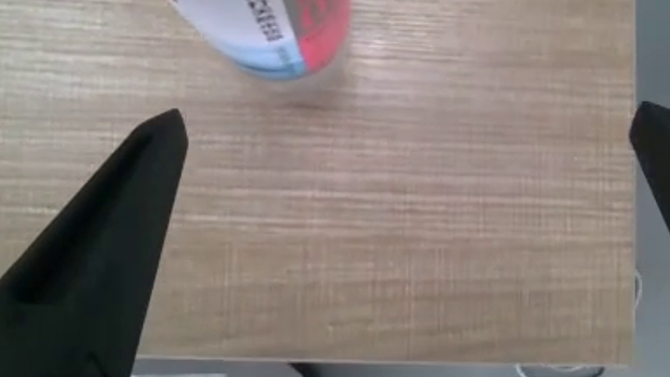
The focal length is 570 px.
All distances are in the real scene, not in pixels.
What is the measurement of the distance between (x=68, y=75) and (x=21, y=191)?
5.8 cm

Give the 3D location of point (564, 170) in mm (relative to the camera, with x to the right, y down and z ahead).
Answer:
(108, -9, 263)

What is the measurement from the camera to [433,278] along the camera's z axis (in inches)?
10.39

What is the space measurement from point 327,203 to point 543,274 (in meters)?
0.105

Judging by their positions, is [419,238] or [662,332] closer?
[419,238]

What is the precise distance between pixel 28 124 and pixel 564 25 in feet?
0.843

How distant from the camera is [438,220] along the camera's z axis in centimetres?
26.4

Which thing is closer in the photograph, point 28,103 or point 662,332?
point 28,103

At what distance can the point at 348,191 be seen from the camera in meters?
0.266

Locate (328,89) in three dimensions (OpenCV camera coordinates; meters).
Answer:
(-0.003, -0.047, 0.266)

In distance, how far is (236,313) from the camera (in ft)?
0.874

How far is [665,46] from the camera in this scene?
100.6 centimetres

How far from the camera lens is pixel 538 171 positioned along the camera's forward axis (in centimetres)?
26.3

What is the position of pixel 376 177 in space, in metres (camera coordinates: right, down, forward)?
(0.019, -0.006, 0.265)

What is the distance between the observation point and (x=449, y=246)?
0.264 metres

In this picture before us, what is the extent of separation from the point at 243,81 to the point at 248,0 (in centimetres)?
14.6

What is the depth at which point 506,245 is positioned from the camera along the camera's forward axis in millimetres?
263

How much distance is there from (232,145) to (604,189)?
0.574ft

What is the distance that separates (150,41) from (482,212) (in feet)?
0.573

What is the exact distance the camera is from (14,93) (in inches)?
10.68

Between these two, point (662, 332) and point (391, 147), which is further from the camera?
point (662, 332)
